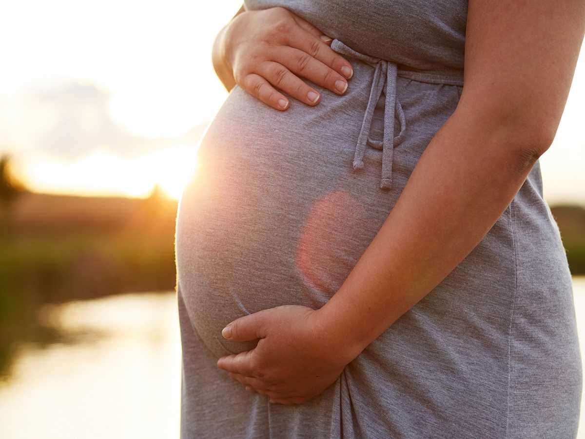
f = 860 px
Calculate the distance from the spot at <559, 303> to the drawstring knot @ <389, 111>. around 0.231 m
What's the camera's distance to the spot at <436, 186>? around 0.707 m
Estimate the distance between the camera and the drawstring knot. around 0.779 m
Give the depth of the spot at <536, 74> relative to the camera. around 0.681 m
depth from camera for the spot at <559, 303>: around 0.778 m
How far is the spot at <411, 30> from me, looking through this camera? around 0.764 m
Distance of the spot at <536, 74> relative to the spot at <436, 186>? around 0.118 m
